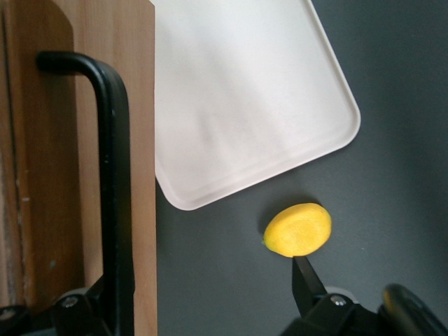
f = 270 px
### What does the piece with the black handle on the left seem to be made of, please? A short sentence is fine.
It seems to be made of wood, with a black handle attached.

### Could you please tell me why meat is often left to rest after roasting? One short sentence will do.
Resting lets the meat hold on to more of its juices when it is carved.

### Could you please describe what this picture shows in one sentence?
A yellow, lemon-like object lies on a dark grey surface near a white tray with rounded corners, with a wooden piece bearing a black handle on the left and black gripper parts along the bottom edge.

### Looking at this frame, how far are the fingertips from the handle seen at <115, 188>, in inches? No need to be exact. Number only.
3

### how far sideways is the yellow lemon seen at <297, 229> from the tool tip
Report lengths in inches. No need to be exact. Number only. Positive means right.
4

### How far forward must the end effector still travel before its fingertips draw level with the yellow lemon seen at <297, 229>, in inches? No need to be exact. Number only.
6

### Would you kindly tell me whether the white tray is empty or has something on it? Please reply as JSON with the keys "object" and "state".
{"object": "white tray", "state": "the visible part is empty"}

